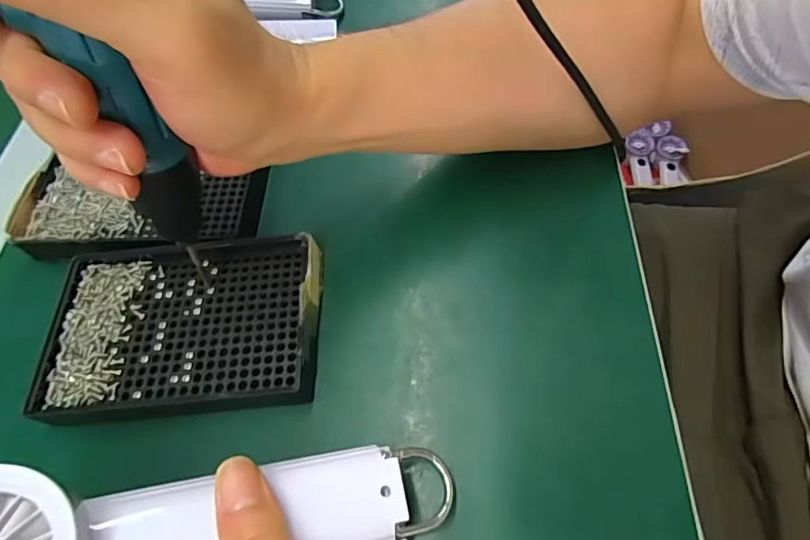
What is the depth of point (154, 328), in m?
0.258
